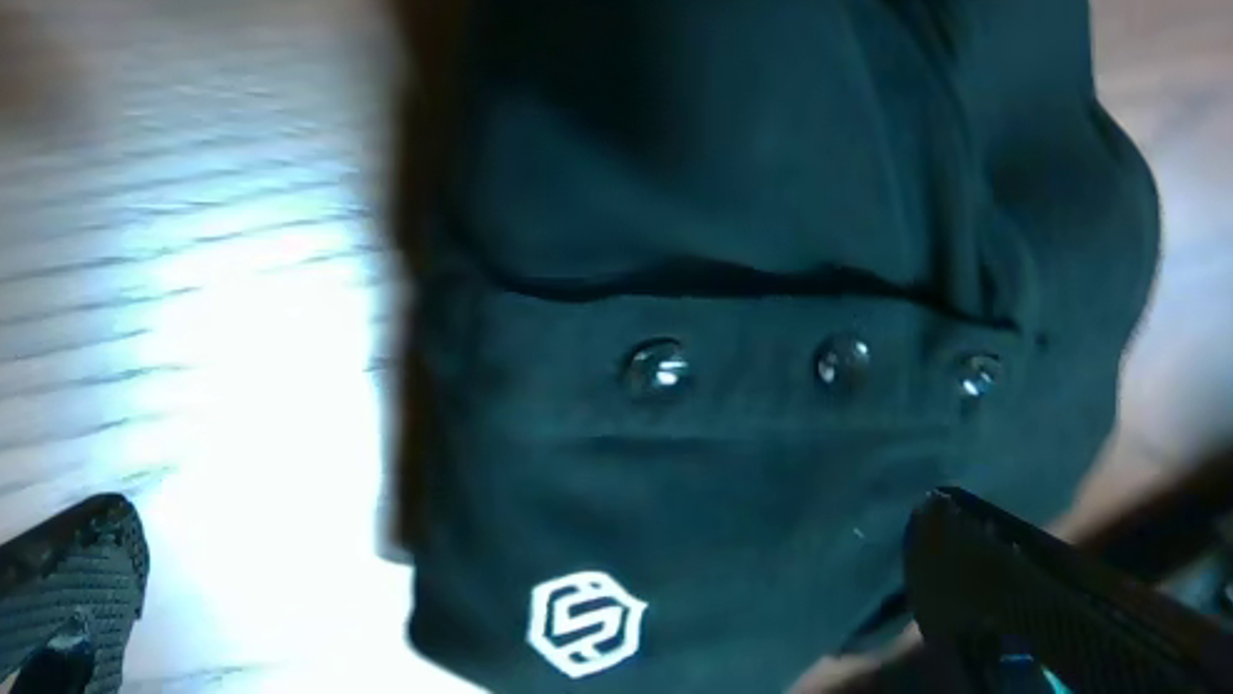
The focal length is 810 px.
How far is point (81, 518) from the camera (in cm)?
8.3
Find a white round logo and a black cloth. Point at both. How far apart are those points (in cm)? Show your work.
White round logo: at (585, 620), depth ≈ 15.2 cm
Black cloth: at (802, 185), depth ≈ 14.6 cm
Difference in the image plane ≈ 9.0 cm
Depth difference = 15.2 − 14.6 = 0.6 cm
Straight-line distance = √(difference in the image plane² + depth difference²) = √(9.0² + 0.6²) = 9.0 cm
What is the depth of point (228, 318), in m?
0.161
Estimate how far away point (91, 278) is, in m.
0.147
